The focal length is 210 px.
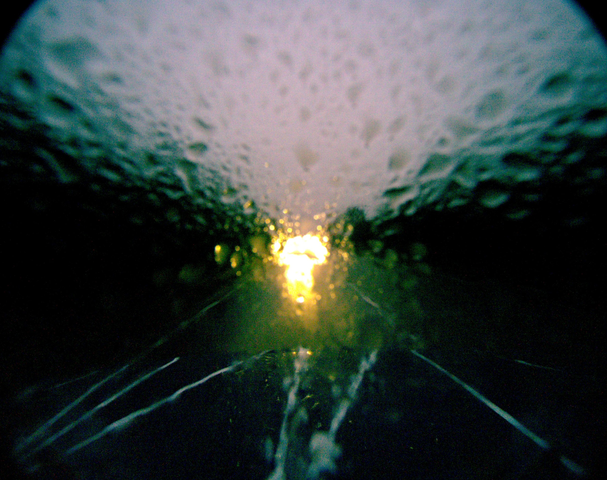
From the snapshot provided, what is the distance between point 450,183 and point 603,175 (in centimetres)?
942

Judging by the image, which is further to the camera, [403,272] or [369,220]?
[369,220]

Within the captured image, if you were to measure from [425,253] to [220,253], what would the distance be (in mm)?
17410

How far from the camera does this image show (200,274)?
572 inches

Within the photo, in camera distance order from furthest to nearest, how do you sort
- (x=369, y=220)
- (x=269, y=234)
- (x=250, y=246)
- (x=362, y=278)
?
(x=269, y=234) → (x=369, y=220) → (x=250, y=246) → (x=362, y=278)

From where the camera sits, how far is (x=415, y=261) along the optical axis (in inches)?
596

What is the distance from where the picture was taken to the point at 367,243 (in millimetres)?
34116

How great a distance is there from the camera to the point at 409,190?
22679 millimetres

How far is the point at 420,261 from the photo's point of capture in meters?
14.9

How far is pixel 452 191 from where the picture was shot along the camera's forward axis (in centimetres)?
1669

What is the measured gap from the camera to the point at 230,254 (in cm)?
2180

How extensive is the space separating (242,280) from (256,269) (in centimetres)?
338

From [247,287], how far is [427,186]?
1674 centimetres

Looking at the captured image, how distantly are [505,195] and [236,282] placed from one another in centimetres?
1376

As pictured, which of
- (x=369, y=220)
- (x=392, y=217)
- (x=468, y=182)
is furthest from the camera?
(x=369, y=220)

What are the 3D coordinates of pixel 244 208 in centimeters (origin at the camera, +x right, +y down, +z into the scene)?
(-1833, -1022, 6509)

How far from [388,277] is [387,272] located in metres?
1.39

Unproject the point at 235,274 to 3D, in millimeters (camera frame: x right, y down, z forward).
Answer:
(-3521, 1631, 10861)

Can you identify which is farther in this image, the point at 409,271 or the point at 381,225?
the point at 381,225

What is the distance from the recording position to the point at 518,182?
11.2 metres

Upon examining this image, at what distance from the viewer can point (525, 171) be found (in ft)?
36.6

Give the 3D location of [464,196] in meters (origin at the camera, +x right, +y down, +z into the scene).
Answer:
(12.17, -3.51, 16.19)

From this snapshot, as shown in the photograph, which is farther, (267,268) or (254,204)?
(254,204)
